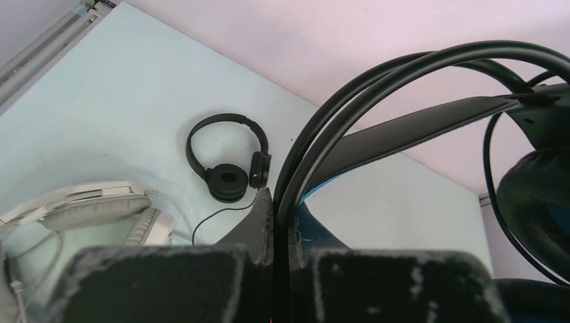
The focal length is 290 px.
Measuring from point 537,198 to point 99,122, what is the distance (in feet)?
1.82

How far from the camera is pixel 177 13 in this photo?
0.61m

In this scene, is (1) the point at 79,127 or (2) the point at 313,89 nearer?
(1) the point at 79,127

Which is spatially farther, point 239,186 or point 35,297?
point 239,186

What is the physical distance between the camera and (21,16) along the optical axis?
472 millimetres

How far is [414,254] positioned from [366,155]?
85 millimetres

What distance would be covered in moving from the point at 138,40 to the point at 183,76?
11.3 centimetres

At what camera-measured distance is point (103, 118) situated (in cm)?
48.2

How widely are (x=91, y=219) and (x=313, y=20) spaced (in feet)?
1.65

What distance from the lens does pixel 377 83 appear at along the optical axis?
0.10 metres

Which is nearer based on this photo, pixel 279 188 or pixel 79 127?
pixel 279 188

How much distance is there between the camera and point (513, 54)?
0.11 m

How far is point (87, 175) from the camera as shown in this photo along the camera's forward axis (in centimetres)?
43.5

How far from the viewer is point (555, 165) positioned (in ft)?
0.45

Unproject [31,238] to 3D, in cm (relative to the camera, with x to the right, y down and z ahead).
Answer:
(-33.1, 9.9, 37.1)

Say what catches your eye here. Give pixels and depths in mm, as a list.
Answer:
- white headphones [94,212]: 336 mm
- small all-black headphones [225,165]: 515 mm

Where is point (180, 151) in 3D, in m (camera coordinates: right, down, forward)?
(-0.192, -0.020, 0.520)

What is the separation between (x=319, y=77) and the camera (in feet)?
2.22
